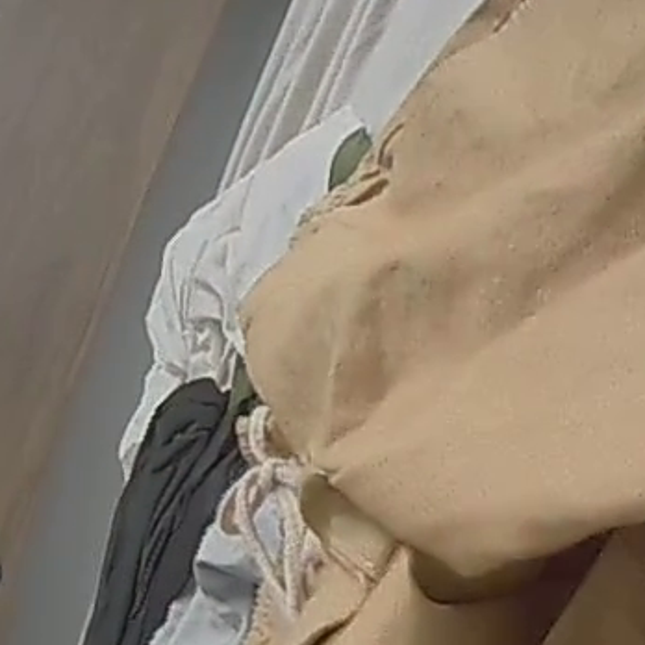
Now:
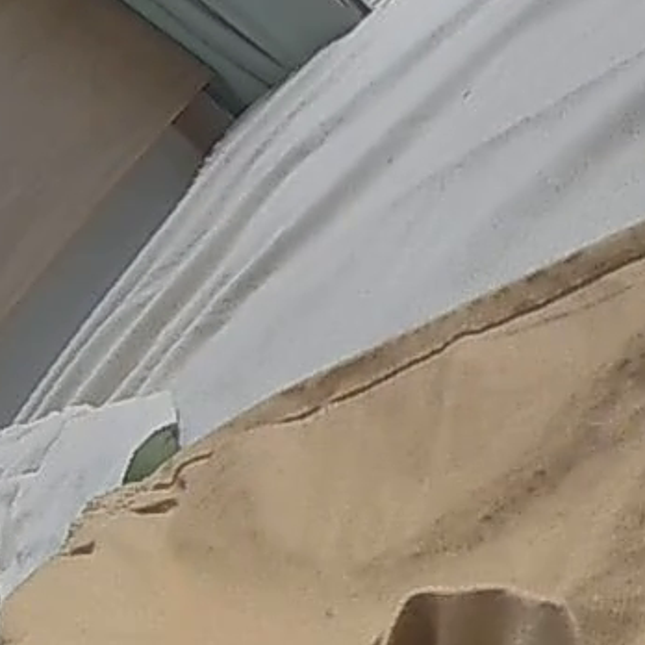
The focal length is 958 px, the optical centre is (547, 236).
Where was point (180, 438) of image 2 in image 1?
[373, 130]
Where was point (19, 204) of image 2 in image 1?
[146, 35]
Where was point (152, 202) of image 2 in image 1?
out of view
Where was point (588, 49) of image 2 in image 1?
out of view
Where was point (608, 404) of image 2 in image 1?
out of view
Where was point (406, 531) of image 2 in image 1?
out of view
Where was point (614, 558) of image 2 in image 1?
out of view
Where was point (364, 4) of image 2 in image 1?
out of view
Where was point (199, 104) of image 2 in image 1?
out of view
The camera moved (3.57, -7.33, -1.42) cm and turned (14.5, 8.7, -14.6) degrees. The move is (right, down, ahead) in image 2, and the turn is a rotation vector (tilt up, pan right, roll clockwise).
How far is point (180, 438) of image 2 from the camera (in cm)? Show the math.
In image 1: (373, 130)
Lens distortion: too large to triangulate
Depth ≈ 54.0 cm
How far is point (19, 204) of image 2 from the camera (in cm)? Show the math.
In image 1: (146, 35)
Lens distortion: too large to triangulate
Depth ≈ 113.8 cm
